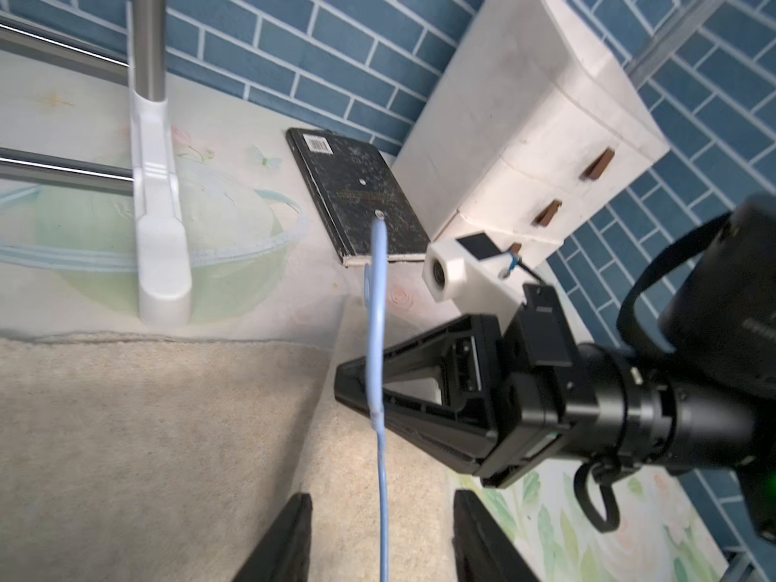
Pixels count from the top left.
To center on the black book, the arm must translate left.
In the end effector frame, the vertical misalignment between the approach axis and the black book is 3 cm up.
